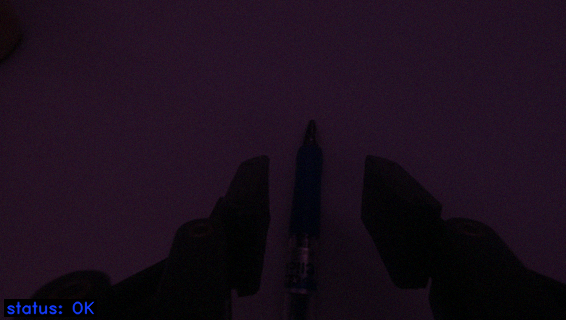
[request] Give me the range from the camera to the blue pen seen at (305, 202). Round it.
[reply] approximately 12 cm
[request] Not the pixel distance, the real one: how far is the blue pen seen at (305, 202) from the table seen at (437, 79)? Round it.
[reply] approximately 10 cm
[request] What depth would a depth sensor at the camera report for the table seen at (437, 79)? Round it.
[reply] approximately 16 cm
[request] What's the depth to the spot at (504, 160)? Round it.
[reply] approximately 13 cm
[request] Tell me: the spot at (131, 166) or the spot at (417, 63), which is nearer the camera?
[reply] the spot at (131, 166)
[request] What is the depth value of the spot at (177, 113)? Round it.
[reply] approximately 15 cm
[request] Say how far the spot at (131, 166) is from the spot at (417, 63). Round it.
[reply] approximately 16 cm
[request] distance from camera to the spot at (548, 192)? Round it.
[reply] approximately 13 cm
